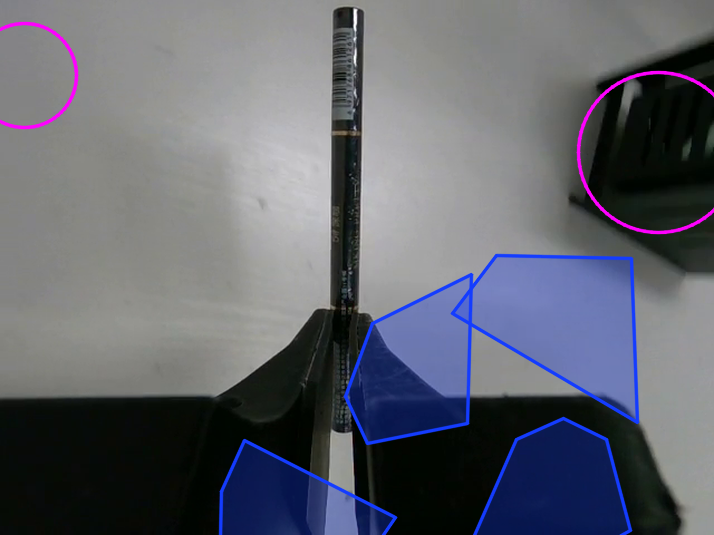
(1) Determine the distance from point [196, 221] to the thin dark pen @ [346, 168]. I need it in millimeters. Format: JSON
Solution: {"value_mm": 105}
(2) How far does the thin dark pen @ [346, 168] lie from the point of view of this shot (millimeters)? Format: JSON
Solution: {"value_mm": 134}
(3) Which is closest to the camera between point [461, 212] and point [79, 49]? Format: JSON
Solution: {"value": "point [79, 49]"}
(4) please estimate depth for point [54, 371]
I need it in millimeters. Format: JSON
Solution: {"value_mm": 183}
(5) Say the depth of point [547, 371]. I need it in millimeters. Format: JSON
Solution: {"value_mm": 326}
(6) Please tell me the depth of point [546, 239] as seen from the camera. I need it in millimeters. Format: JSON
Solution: {"value_mm": 321}
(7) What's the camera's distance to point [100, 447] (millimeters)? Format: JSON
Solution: {"value_mm": 32}
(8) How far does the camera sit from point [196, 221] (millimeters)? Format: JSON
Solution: {"value_mm": 208}
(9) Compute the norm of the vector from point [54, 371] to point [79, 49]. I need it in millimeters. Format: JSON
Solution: {"value_mm": 138}
